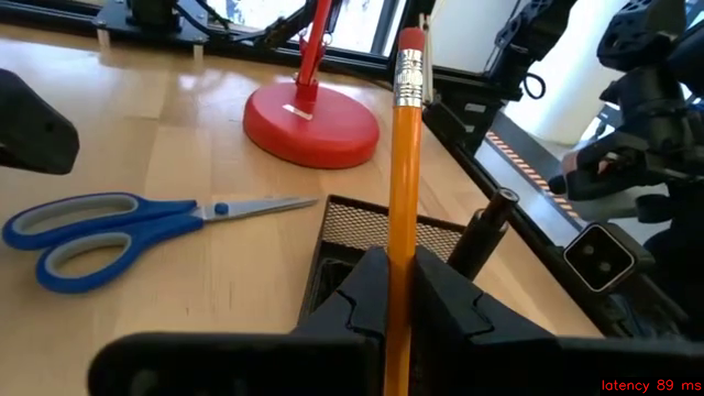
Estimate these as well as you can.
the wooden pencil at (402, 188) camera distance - 3.7 in
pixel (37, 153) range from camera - 6.3 in
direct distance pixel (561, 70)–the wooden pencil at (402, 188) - 103.6 in
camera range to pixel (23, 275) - 7.5 in
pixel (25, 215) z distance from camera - 8.1 in
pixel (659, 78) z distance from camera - 14.9 in
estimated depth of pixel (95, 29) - 16.9 in
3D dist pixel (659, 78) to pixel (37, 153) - 20.9 in
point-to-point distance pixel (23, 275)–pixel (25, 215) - 1.5 in
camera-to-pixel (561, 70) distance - 87.9 in
